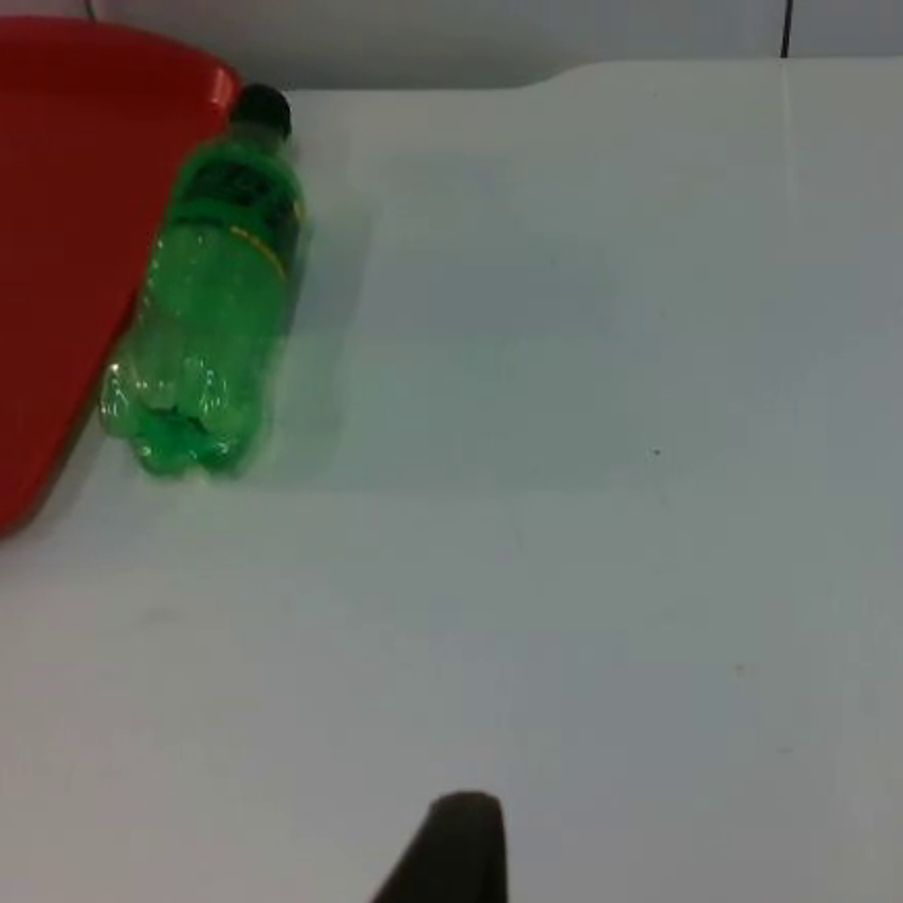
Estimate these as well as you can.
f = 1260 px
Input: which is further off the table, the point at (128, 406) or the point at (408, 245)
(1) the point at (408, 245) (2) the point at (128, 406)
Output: 2
